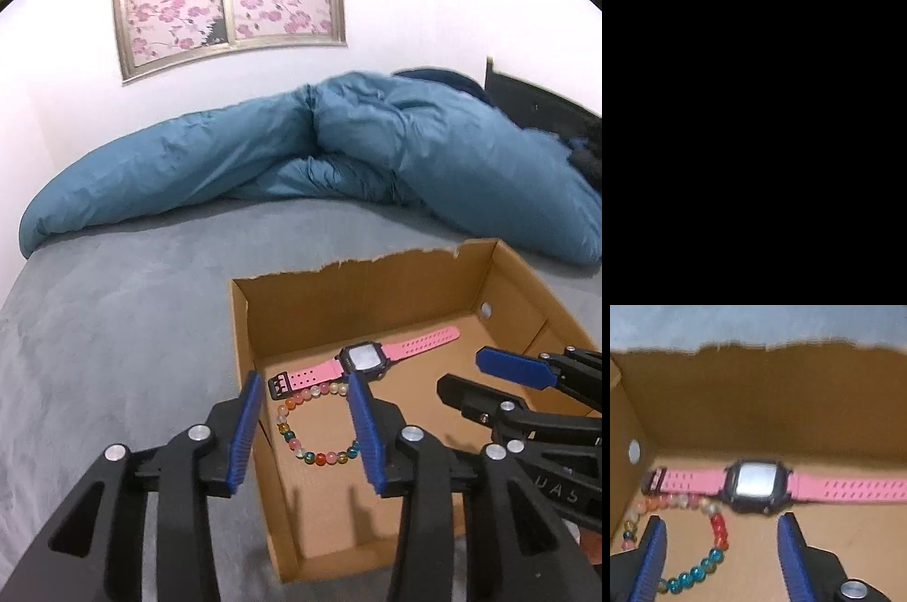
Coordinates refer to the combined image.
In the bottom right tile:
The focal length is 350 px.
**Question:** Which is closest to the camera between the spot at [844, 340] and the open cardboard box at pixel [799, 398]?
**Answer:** spot at [844, 340]

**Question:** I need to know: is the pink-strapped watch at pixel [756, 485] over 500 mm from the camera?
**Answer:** no

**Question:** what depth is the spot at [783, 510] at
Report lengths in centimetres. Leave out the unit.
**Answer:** 25.2

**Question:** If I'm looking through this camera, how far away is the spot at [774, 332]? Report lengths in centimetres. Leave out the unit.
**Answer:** 41.7

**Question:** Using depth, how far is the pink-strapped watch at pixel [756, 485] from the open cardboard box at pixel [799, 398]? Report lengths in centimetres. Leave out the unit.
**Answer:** 7.0

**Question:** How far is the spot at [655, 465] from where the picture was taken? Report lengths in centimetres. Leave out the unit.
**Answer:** 29.6

